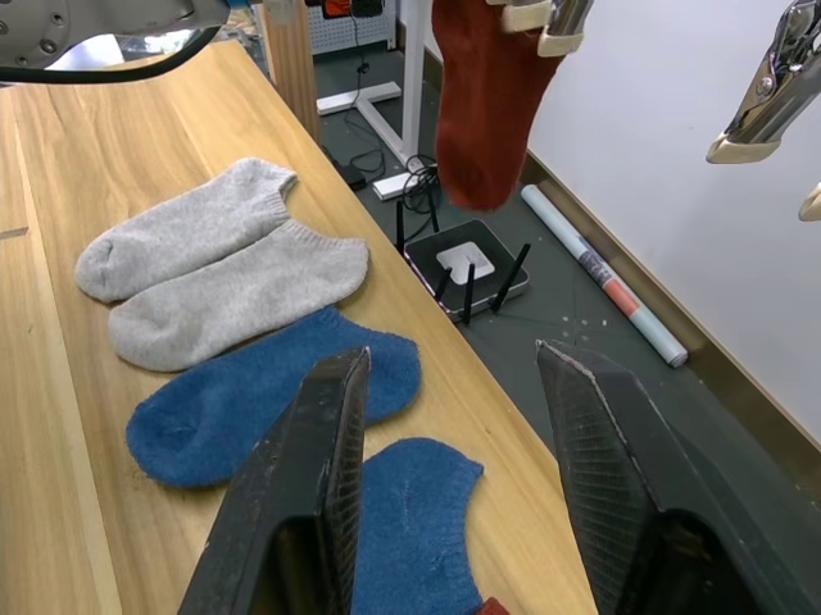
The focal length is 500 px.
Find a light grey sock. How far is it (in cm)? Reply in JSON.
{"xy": [226, 214], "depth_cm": 40.9}
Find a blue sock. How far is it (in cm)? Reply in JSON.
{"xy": [193, 434], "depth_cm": 29.2}
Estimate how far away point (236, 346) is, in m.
0.340
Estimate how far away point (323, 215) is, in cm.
42.1
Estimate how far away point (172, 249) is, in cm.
38.0
